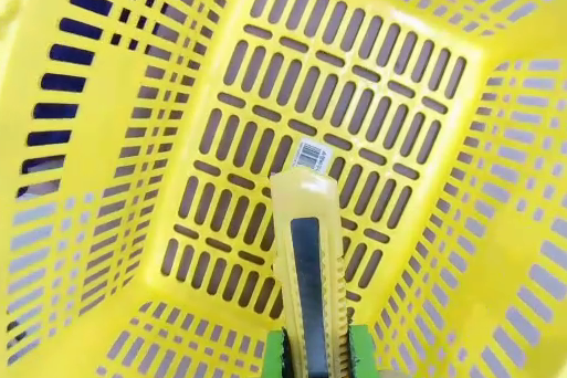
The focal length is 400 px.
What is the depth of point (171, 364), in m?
0.265
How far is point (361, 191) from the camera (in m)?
0.295
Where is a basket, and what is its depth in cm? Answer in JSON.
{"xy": [471, 95], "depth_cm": 26.7}
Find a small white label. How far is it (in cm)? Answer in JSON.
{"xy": [313, 156], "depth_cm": 28.5}
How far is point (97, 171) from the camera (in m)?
0.195
